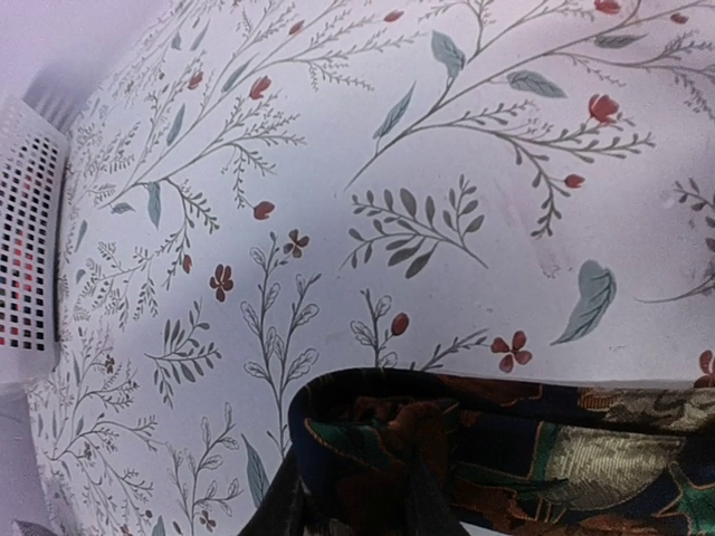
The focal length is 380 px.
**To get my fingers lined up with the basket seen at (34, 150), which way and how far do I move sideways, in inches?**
13.4 in left.

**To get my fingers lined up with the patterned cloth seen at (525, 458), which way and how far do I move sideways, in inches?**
1.9 in right.

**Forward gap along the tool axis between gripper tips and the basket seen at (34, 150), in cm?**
Around 25.1 cm to go.

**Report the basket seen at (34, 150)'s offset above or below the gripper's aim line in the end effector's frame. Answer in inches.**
Move the gripper 2.7 in up.

